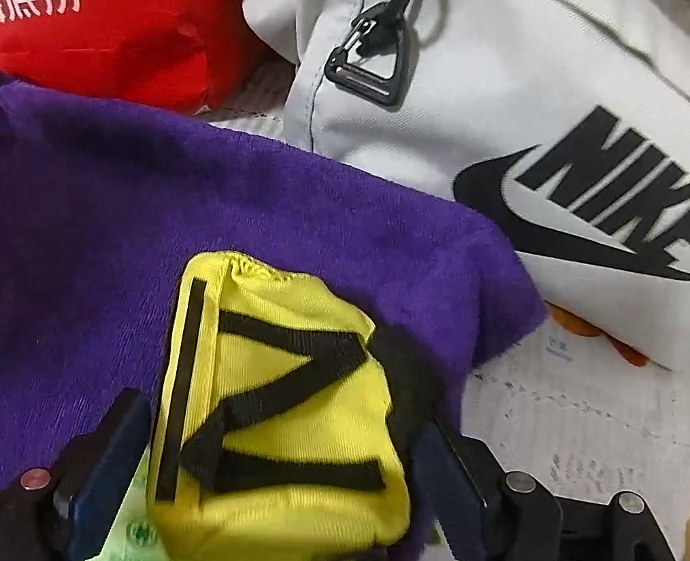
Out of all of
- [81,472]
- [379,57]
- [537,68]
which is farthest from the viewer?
[379,57]

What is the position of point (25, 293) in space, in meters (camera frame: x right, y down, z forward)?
(-0.143, 0.005, 0.149)

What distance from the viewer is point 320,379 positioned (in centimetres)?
12.9

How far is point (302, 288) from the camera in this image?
14.4 centimetres

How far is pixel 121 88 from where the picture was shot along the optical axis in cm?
19.3

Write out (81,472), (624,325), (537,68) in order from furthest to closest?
(624,325) > (537,68) > (81,472)

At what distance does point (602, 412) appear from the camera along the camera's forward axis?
0.566 feet

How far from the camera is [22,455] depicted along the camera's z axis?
11.6 cm

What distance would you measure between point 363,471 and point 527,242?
4.22 inches

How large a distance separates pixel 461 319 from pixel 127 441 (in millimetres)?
110

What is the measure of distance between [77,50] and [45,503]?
223 millimetres

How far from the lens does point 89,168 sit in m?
0.19

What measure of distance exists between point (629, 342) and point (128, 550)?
0.24 meters

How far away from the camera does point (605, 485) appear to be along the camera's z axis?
6.04 inches

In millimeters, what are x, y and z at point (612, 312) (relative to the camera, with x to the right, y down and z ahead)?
(129, 14, 170)

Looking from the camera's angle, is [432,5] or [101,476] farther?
[432,5]

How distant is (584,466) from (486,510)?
12.9 centimetres

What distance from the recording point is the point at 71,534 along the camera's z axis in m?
0.05

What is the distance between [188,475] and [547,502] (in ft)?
0.27

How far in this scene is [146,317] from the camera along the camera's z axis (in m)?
0.15

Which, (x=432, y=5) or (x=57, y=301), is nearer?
(x=432, y=5)

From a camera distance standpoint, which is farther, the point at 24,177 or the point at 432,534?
the point at 24,177

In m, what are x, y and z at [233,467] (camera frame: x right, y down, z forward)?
(-0.028, 0.048, 0.098)
